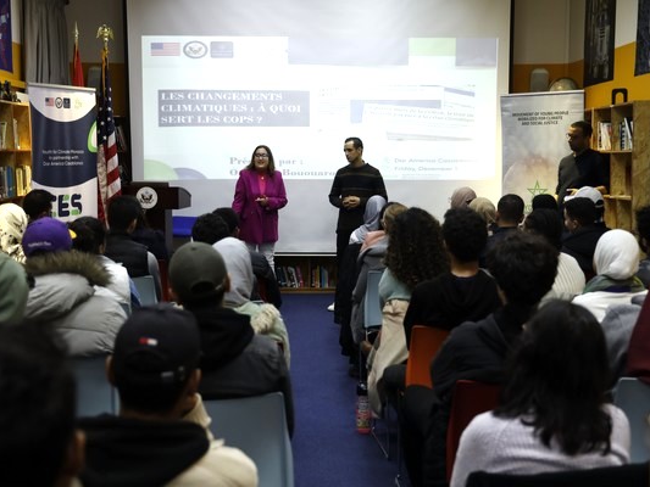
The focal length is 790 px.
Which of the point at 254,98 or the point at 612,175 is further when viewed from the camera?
the point at 254,98

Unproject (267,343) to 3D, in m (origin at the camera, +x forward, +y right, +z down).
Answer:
(2.27, -0.17, 0.29)

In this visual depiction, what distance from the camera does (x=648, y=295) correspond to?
2433mm

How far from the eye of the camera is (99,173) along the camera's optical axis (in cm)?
721

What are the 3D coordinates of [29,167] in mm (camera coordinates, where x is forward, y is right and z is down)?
(6904, -2597, -671)

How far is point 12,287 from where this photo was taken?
239cm

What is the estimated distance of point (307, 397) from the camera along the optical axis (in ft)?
16.1

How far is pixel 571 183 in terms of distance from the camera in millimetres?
7010

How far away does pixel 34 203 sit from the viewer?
4.71 m

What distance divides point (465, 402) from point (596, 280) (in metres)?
1.29

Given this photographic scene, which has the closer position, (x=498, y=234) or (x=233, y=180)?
(x=498, y=234)

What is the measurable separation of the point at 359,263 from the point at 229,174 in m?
3.87

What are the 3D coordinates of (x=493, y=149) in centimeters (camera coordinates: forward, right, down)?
(849, 181, -101)

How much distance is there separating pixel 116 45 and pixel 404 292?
6.12m

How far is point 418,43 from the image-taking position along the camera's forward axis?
8.36m

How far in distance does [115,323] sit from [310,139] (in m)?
5.74

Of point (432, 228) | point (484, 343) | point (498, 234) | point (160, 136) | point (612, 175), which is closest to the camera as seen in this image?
point (484, 343)

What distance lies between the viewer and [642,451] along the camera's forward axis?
96.2 inches

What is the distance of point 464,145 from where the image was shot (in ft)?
27.8

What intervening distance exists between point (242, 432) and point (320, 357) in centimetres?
376

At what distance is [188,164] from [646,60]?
4.54 meters

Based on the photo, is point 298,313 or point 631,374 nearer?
point 631,374

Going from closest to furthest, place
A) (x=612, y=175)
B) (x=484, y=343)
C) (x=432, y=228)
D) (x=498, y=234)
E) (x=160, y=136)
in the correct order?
(x=484, y=343)
(x=432, y=228)
(x=498, y=234)
(x=612, y=175)
(x=160, y=136)
